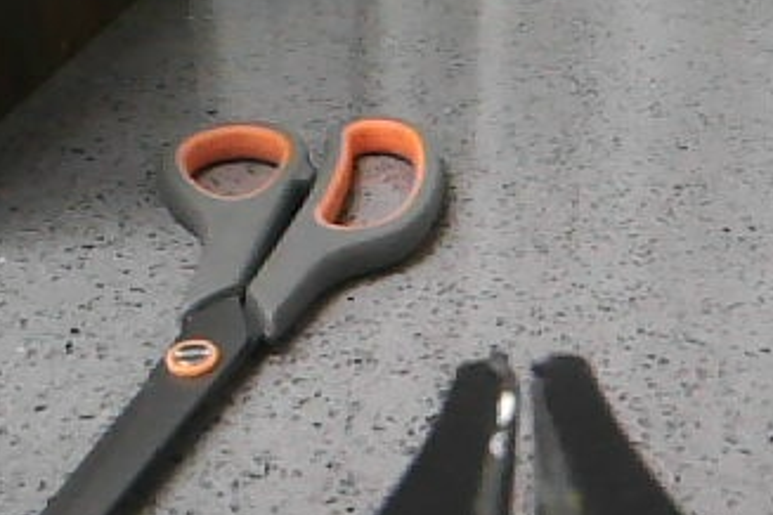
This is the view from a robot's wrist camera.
- How should I move, left or right, to get my gripper in line with the scissors at (261, 272)?
= left
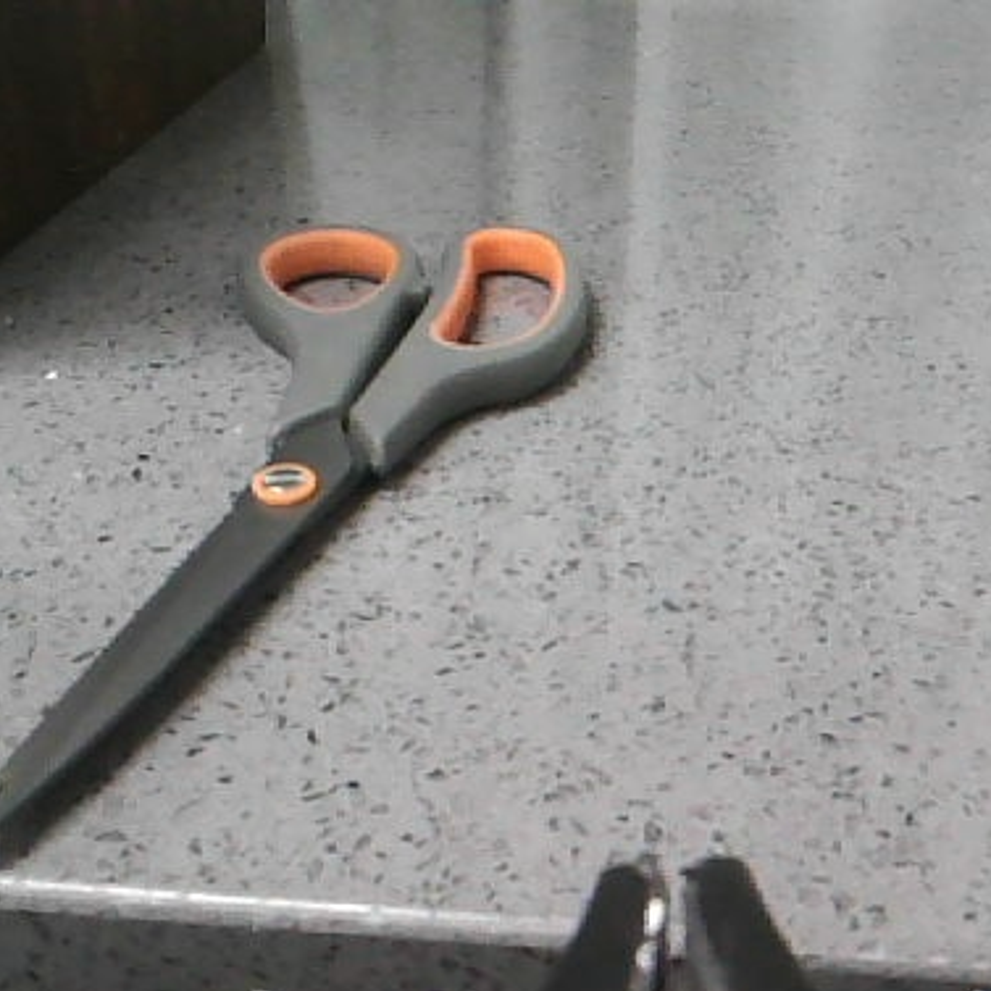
- How should I move, left or right, to get my gripper in line with the scissors at (340, 421)?
= left
